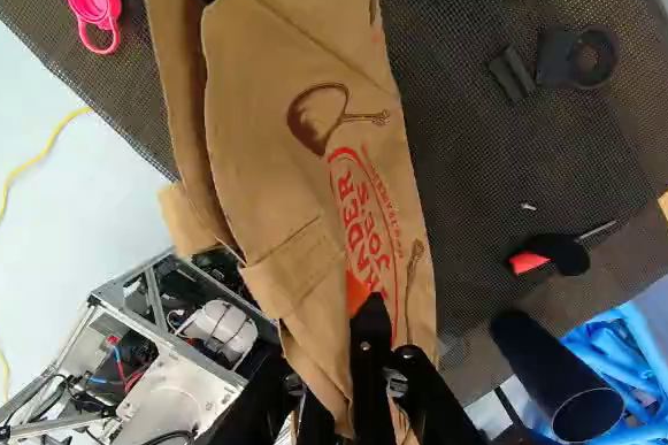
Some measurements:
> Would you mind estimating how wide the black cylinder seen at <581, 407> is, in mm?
Approx. 75 mm.
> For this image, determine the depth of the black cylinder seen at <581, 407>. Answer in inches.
Approx. 13.6 in.
